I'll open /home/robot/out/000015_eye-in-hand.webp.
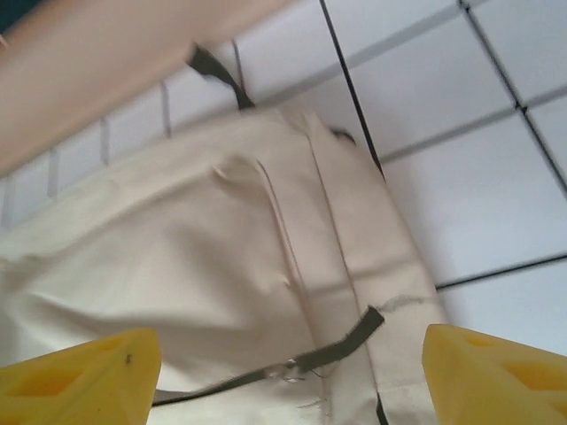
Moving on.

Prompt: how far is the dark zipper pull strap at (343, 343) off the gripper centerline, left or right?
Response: right 2.8 cm

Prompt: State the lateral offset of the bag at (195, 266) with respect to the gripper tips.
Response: left 5.8 cm

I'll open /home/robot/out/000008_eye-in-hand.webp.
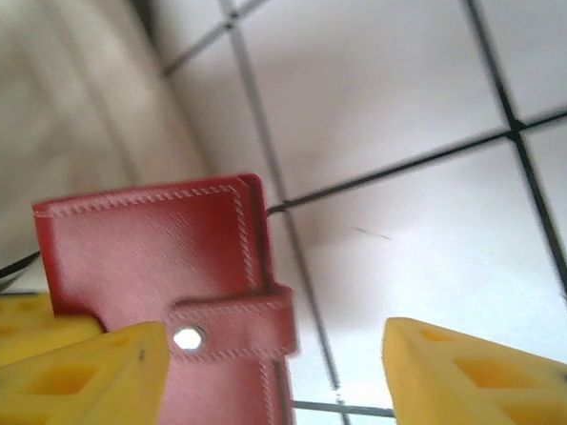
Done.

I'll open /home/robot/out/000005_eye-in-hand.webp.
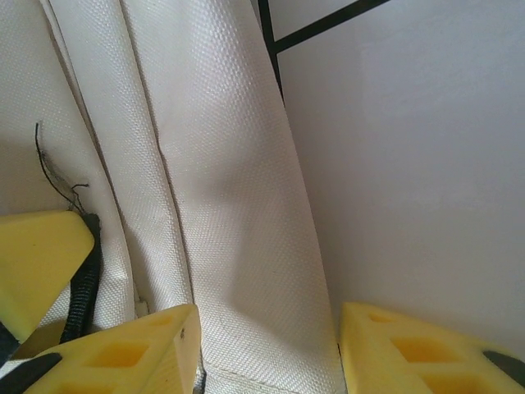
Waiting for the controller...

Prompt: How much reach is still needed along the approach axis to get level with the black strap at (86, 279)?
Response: ~2.9 cm

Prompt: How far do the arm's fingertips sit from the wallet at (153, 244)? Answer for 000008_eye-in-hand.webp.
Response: ~5.5 cm

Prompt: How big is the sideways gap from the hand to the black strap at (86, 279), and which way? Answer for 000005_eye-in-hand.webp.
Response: left 7.0 cm

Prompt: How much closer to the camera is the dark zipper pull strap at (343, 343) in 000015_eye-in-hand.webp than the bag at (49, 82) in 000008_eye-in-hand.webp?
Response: 4.3 cm

